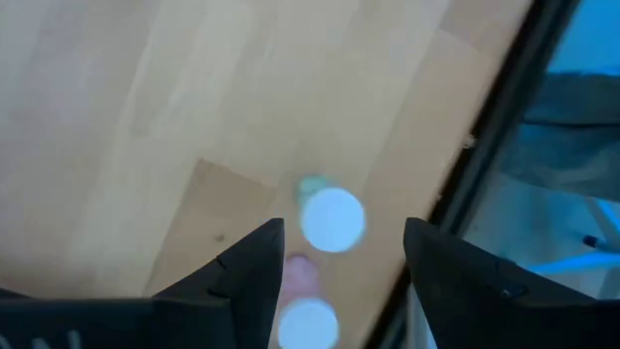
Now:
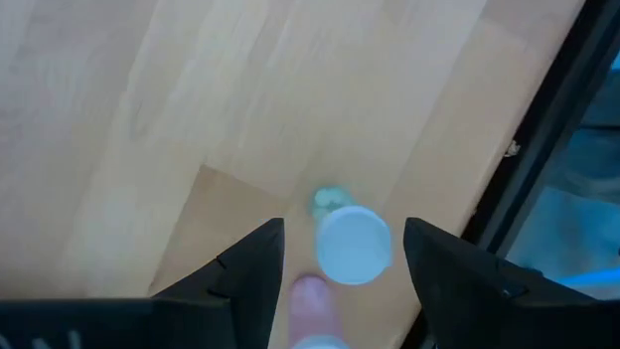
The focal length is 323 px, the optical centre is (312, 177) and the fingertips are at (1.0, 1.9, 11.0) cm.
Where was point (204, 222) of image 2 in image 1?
[202, 210]
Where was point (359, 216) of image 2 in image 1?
[335, 193]
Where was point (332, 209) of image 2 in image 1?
[315, 193]
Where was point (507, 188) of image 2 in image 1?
[463, 176]
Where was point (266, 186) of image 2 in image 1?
[256, 176]
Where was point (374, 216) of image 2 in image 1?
[350, 196]
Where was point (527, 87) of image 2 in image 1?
[481, 85]
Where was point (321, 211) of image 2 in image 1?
[305, 196]
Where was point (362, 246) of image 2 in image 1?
[339, 218]
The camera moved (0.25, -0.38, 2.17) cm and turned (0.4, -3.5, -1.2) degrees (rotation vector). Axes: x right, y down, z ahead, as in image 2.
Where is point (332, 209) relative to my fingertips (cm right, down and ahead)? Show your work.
Match in image 1: (315, 193)
Lens distortion: small, but there's too little parallax to triangulate reliably
Depth ≈ 15.7 cm
Right of the camera = (x − centre x) × depth / focal length = (332 − 312) × 15.7 / 323 = 1.0 cm
Down from the camera = (y − centre y) × depth / focal length = (209 − 177) × 15.7 / 323 = 1.6 cm
Offset = (right, down, depth) − fingertips = (1.0, 1.6, 15.7) − (1.0, 1.9, 11.0) = (0.0, -0.3, 4.7) cm
Between the fingers? no
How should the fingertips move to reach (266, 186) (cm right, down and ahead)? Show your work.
Match in image 1: (256, 176)
Lens distortion: small
Corrected for the turn = (256, 176) rotated by (-0.4, 3.5, 1.2) degrees = (276, 177)
Shift in x = 276 − 266 = 10 px
Pixels from centre = 276 − 312 = -36 px
Depth = (focal length × move right − pixels from centre × move ahead) / shift = (323 × 0.25 − (-36) × 2.17) / 10 = (80.75 − (-78.12)) / 10 = 158.87 / 10 = 15.9 cm
Right of the camera = (x − centre x) × depth / focal length = (266 − 312) × 15.9 / 323 = -2.3 cm
Down from the camera = (y − centre y) × depth / focal length = (186 − 177) × 15.9 / 323 = 0.4 cm
Offset = (right, down, depth) − fingertips = (-2.3, 0.4, 15.9) − (1.0, 1.9, 11.0) = (-3.3, -1.5, 4.9) cm
Between the fingers? no
